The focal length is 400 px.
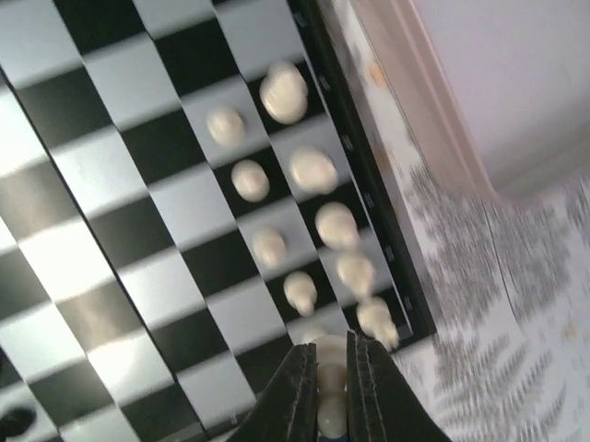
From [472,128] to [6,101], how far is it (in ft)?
0.764

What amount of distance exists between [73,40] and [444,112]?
6.63 inches

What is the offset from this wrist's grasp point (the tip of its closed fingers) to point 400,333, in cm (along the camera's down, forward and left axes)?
(3.0, 12.8, -5.0)

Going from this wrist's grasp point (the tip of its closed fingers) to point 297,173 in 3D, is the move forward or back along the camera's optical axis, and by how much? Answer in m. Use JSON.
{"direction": "forward", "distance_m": 0.106}

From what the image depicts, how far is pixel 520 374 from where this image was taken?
253 mm

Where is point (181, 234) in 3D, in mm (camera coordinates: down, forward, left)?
(7, 202, 56)

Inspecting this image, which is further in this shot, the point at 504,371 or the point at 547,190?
the point at 504,371

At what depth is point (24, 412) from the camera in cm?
21.2

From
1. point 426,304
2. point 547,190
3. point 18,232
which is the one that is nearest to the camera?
point 547,190

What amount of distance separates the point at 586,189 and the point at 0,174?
32.2 centimetres

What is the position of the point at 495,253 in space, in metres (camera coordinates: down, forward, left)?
(0.020, 0.237, -0.126)

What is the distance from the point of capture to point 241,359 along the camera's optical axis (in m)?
0.216

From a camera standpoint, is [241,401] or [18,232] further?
[241,401]

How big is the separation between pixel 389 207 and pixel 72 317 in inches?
6.70

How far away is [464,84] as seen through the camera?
0.713 feet

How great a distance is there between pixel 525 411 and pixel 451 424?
2.20 inches

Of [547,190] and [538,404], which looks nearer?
[547,190]

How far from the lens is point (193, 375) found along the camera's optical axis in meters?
0.216

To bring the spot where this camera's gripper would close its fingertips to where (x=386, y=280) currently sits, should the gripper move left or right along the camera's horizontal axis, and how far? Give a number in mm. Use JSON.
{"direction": "right", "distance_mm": 40}

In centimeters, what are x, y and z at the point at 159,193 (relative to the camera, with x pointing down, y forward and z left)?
(-1.3, 19.8, 6.5)

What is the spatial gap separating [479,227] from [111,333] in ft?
0.703

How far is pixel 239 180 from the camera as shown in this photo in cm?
19.8

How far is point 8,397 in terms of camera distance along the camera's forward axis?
21.0cm

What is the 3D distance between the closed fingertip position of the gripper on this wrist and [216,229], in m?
0.123

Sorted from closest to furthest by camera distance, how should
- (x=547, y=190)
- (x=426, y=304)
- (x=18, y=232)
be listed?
(x=547, y=190)
(x=18, y=232)
(x=426, y=304)

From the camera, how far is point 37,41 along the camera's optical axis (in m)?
0.184

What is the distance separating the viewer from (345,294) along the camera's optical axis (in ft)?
0.706
